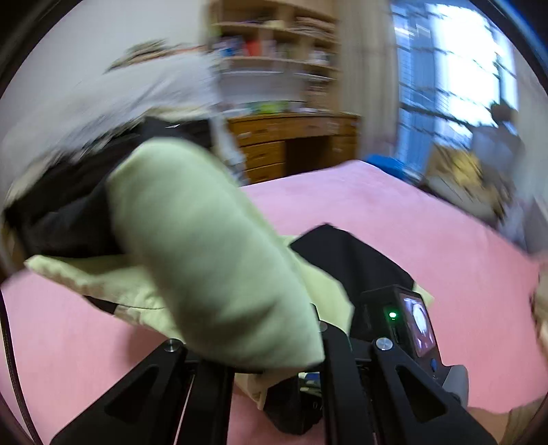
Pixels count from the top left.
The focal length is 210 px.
[request] Between pixel <409, 81> and pixel <370, 228>, what's closest to the camera?
[reply] Pixel <370, 228>
[request] I need to know: is pixel <323, 66> over 60 centimetres from the camera?
[reply] Yep
[request] Is pixel <424, 174> or pixel <121, 132> the nearer one?
[reply] Pixel <121, 132>
[request] Find the depth of pixel <161, 110>. No need to be exact. Spell it out.
[reply] Ninety centimetres
